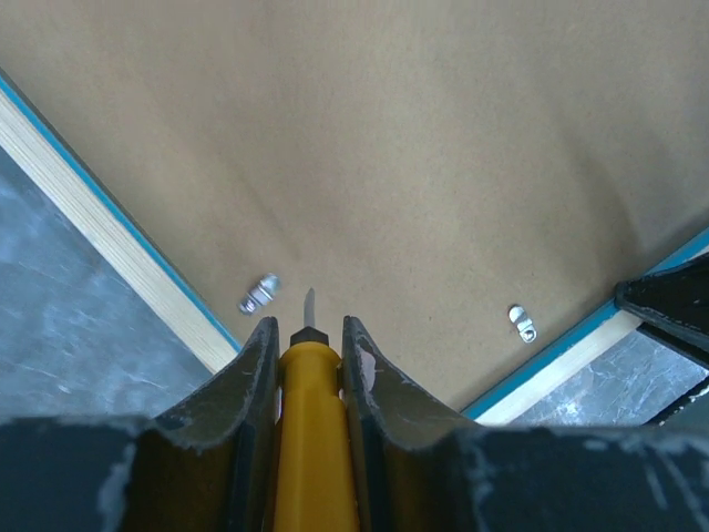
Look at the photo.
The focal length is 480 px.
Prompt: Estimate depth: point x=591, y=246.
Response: 24.5 cm

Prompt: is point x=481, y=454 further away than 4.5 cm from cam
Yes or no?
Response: no

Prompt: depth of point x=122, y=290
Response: 20.7 cm

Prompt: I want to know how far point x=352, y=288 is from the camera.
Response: 22.2 cm

